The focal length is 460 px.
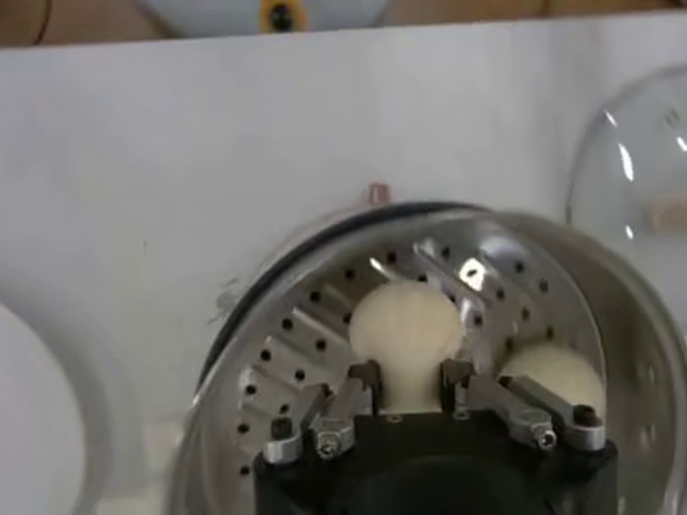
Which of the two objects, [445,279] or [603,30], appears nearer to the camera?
[445,279]

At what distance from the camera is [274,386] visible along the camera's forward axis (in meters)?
0.287

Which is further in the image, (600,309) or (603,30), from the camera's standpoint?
(603,30)

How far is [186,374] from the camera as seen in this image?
433 mm

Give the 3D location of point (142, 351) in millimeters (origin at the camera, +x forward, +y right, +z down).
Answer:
(422, -176, 84)

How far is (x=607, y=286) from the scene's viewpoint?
10.58 inches

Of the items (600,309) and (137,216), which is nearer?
(600,309)

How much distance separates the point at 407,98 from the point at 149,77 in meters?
0.217

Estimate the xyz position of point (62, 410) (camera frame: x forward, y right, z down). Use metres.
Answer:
(0.406, -0.235, 0.129)

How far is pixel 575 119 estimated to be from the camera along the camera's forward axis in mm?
452

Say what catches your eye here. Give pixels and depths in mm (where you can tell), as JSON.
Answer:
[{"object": "steamer", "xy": [609, 336], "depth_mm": 295}, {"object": "baozi", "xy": [406, 322]}, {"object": "white table", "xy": [144, 154], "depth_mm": 394}]

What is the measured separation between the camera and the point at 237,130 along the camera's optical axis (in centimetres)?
40.4

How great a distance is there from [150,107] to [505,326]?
32.6 centimetres

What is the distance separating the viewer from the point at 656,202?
451 millimetres

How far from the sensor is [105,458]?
43.3 centimetres

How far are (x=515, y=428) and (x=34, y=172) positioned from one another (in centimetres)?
40.0

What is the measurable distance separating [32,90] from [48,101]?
1.2 centimetres

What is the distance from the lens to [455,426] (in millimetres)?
154
